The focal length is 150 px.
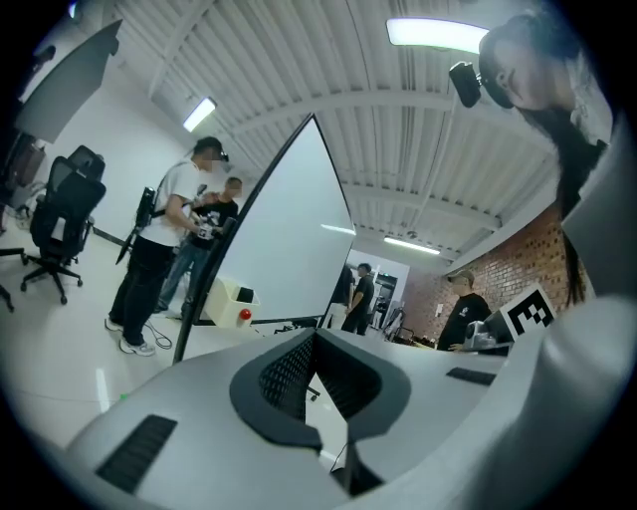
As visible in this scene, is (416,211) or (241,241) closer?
(241,241)

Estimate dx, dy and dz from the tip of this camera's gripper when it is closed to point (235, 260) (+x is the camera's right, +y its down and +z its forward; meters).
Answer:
(-0.265, -0.031, 0.326)

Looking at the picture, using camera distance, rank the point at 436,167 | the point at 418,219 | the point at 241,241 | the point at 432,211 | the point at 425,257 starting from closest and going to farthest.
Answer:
the point at 241,241 → the point at 436,167 → the point at 432,211 → the point at 418,219 → the point at 425,257

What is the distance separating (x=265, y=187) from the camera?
45.9 cm

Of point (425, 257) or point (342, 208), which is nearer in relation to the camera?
point (342, 208)

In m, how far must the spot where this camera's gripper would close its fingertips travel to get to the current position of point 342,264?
1.38

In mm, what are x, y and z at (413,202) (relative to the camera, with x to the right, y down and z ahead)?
(1682, -891, 2303)

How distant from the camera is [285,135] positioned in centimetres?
216.6

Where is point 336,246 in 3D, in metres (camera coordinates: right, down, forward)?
(0.155, -0.055, 1.195)

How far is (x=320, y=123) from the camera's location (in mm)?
1739

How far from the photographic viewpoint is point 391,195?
2.51m

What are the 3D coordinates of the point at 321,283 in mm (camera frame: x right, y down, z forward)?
(33, 226, 1117)

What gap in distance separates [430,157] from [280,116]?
7.133 ft

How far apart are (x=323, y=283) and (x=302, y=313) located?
30.5 cm

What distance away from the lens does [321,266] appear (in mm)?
1034

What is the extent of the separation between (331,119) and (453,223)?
9.430 feet

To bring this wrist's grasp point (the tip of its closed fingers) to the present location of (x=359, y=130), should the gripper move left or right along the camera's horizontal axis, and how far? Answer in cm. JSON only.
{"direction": "right", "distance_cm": 56.1}

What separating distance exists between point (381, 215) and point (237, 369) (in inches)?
147.41

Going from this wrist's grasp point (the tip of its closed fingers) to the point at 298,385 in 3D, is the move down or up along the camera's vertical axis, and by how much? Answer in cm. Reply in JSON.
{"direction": "down", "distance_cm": 3.1}

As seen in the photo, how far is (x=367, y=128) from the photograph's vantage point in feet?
5.18

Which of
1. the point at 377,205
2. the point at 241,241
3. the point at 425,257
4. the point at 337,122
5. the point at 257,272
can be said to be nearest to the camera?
the point at 241,241

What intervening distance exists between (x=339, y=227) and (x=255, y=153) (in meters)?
3.10

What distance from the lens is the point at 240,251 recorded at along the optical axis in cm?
44.4

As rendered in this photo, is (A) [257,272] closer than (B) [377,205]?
Yes

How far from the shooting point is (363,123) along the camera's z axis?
151.7 cm

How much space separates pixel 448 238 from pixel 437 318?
2297 mm

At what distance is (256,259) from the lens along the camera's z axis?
1.678 feet
